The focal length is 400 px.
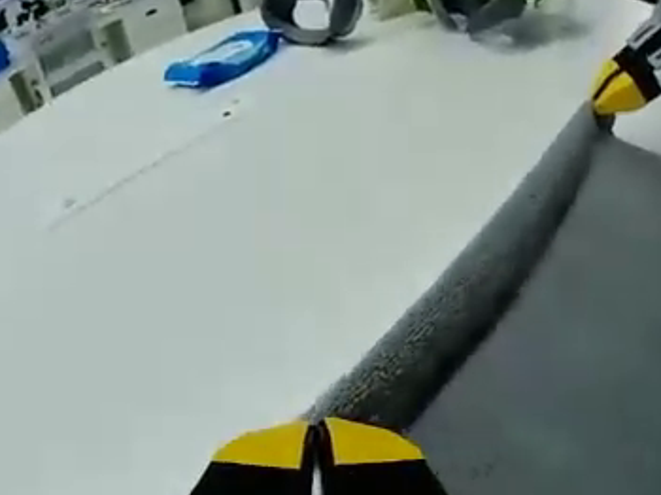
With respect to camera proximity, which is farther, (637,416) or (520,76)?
(520,76)

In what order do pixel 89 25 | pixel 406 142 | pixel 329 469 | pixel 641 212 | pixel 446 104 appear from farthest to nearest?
pixel 89 25 > pixel 446 104 > pixel 406 142 > pixel 641 212 > pixel 329 469

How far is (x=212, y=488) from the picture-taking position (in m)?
0.070

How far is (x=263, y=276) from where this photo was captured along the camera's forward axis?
0.240m

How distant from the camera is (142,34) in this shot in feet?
6.977

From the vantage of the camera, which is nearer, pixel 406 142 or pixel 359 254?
pixel 359 254

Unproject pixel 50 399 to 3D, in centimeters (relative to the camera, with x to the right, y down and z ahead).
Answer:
(-17.2, 9.4, 18.8)

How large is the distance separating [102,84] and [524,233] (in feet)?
2.609

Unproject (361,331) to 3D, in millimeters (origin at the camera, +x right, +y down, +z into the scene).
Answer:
(16, 43, 203)

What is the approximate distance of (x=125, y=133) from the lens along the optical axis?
0.445 metres

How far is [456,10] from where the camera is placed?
571 millimetres

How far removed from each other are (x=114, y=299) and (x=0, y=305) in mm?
135

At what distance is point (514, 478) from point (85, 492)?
0.204 metres

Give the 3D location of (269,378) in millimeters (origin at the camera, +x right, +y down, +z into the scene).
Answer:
(-31, 65, 190)

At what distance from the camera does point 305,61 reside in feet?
1.717

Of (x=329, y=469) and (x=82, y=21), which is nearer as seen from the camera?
(x=329, y=469)

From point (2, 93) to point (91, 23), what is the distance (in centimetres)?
72.5

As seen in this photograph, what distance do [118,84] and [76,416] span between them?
660 mm

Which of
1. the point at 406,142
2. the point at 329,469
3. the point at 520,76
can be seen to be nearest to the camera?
the point at 329,469

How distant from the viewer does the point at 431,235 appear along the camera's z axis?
24.6 centimetres

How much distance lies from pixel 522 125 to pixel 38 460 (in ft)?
1.487

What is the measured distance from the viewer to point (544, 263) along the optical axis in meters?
0.212

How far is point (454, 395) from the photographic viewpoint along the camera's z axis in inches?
6.55
